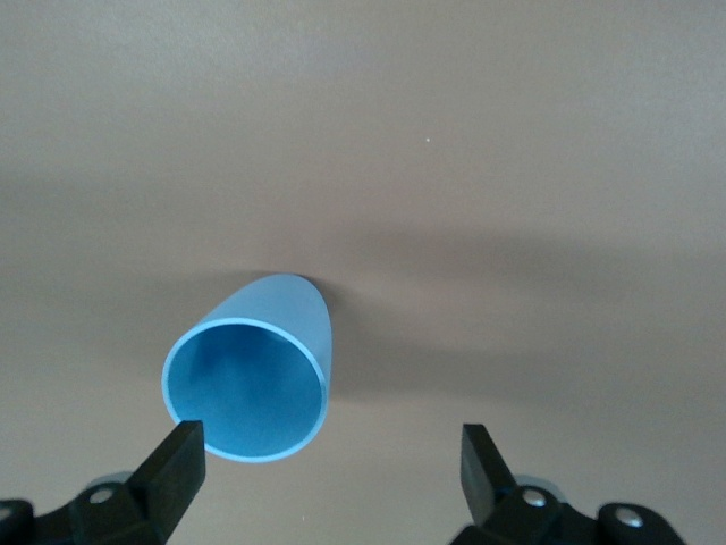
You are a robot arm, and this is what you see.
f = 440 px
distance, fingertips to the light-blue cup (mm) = 119
